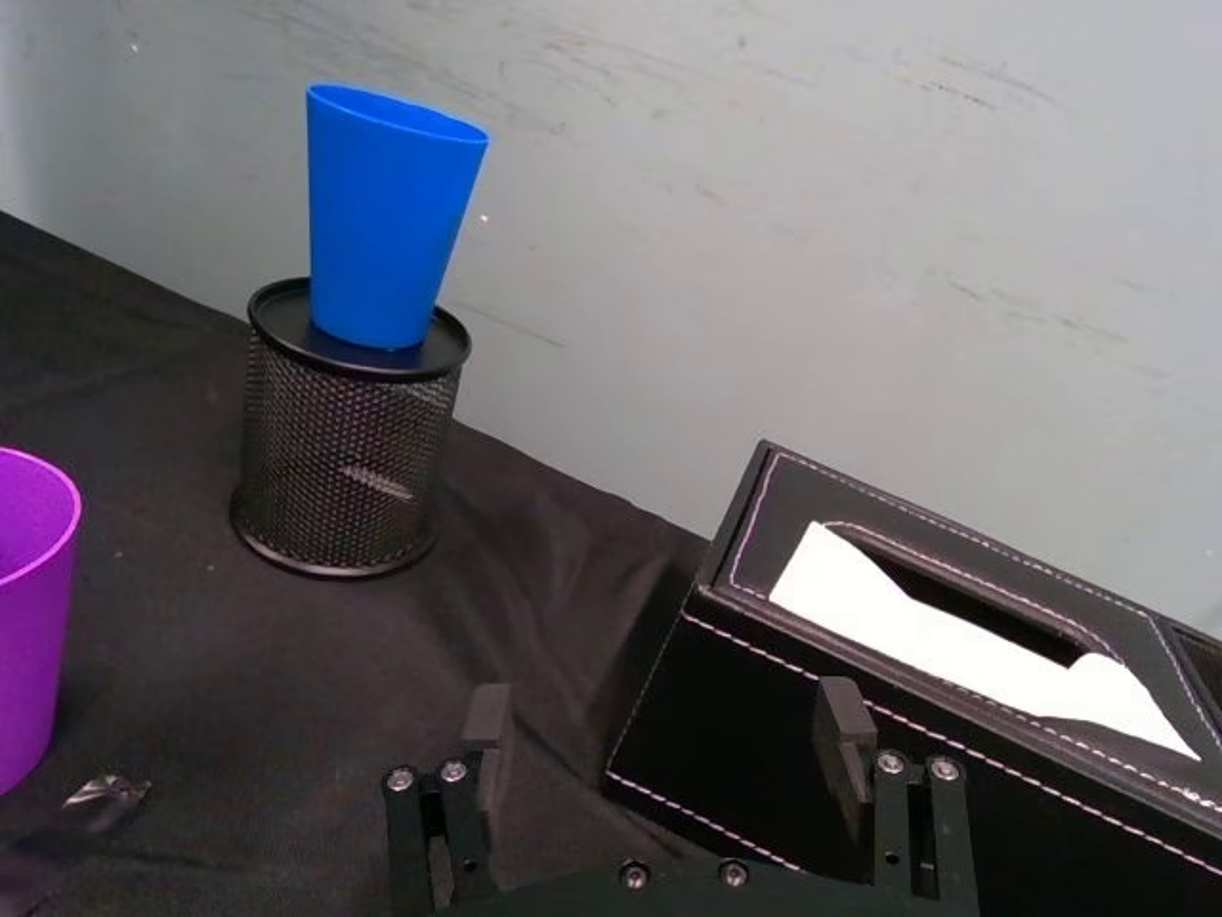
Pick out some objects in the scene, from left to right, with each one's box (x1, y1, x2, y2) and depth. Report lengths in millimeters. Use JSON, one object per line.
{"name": "black mesh pen holder", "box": [231, 279, 470, 579], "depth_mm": 279}
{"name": "blue plastic cup", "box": [307, 84, 489, 350], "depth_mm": 247}
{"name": "black leather tissue box", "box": [605, 443, 1222, 915], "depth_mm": 235}
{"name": "white tissue", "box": [769, 523, 1199, 760], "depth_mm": 237}

